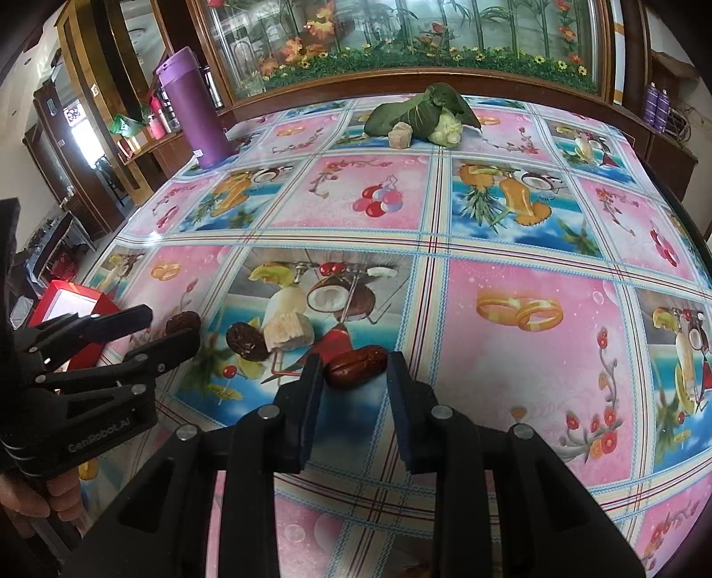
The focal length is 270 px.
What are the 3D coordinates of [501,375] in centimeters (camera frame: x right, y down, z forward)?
(7.1, 3.9, 11.3)

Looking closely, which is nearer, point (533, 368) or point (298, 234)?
point (533, 368)

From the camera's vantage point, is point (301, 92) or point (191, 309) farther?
point (301, 92)

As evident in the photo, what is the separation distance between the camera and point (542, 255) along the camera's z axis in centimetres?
14.8

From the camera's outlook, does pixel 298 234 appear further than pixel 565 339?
Yes

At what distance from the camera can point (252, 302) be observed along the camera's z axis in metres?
0.171

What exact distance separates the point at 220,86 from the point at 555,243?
152.4cm

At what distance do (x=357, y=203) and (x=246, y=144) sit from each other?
1.084 ft

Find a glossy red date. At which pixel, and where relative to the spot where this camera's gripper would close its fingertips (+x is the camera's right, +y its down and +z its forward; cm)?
[356,366], offset (0.1, -0.4, -0.9)

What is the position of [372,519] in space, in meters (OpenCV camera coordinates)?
(0.008, 0.095, 0.085)

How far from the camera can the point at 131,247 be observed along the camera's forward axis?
281mm

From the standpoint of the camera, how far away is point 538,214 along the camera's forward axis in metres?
0.171

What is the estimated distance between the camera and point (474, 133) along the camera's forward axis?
272 millimetres

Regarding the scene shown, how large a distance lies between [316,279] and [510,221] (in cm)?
14.5

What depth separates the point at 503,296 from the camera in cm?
13.7

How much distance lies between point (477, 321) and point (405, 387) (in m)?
0.064

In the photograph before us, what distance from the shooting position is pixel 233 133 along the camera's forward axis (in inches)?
18.02

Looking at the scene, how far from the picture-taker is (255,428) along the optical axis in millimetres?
67
